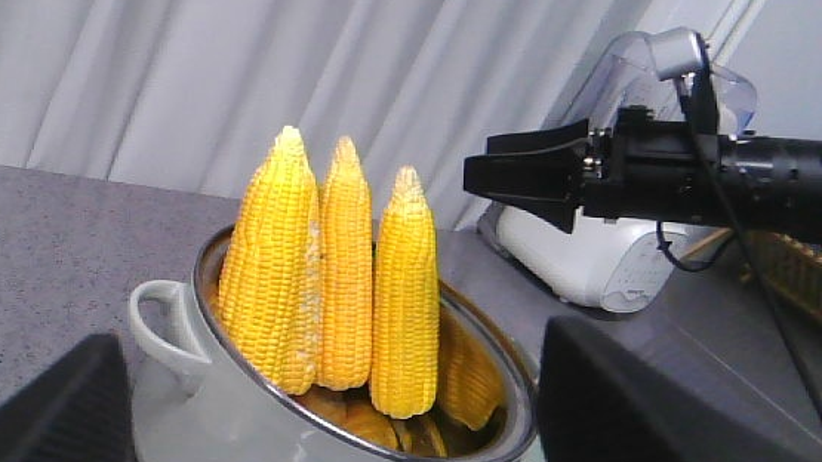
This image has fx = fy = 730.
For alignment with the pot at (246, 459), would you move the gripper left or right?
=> Left.
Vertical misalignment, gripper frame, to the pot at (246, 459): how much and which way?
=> Down: 0.197 meters.
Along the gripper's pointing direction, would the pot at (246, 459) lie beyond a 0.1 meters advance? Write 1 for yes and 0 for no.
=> 1
